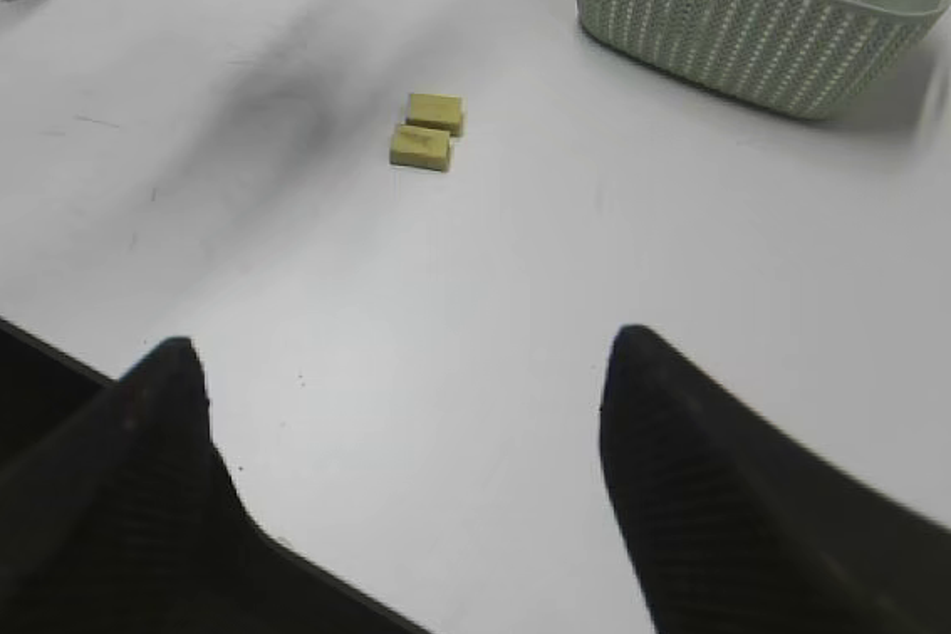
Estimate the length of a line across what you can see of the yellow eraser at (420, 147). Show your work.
True size: about 3.2 cm
Endpoints: (391, 144), (449, 151)
Apparent size = sqrt((449 - 391)^2 + (151 - 144)^2) = 58 px
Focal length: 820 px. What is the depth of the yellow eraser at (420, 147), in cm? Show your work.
Depth = focal length * true size / apparent size = 820 * 3.2 / 58 = 45.2 cm
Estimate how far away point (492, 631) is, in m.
0.31
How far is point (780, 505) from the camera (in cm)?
7.6
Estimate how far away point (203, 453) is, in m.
0.12
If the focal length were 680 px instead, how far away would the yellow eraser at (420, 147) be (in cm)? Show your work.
Depth = focal length * true size / apparent size = 680 * 3.2 / 58 = 37.5 cm
